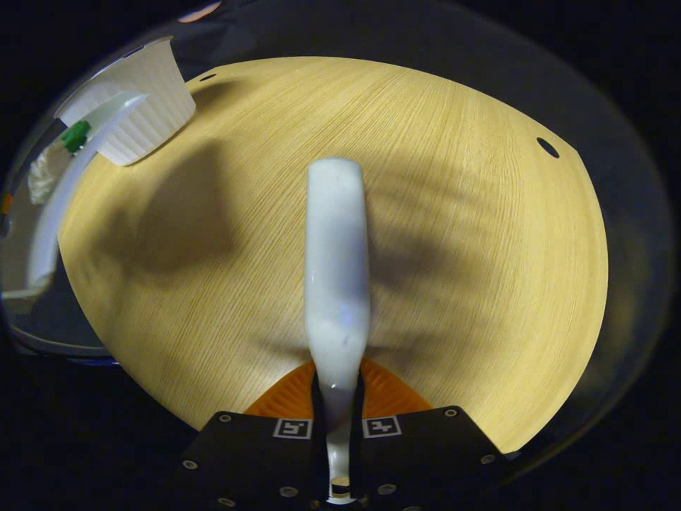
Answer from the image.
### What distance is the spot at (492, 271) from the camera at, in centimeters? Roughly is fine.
~16 cm

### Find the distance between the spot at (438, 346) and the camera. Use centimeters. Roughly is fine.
~15 cm

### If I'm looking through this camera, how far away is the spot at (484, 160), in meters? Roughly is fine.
~0.20 m

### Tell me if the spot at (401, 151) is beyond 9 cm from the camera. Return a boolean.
true

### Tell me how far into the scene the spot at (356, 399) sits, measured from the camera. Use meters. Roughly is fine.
~0.09 m

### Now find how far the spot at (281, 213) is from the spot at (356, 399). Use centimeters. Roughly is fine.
~16 cm

